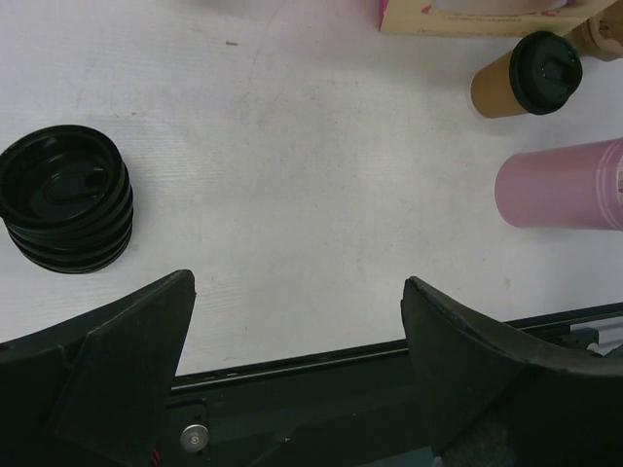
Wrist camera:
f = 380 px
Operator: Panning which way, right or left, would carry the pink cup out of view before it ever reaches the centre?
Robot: left
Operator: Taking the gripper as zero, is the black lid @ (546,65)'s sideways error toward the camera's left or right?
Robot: right
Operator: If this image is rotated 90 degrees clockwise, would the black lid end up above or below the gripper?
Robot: below
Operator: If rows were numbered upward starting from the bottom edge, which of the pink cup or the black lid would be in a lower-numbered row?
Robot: the pink cup
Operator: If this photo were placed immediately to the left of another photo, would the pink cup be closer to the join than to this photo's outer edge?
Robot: yes
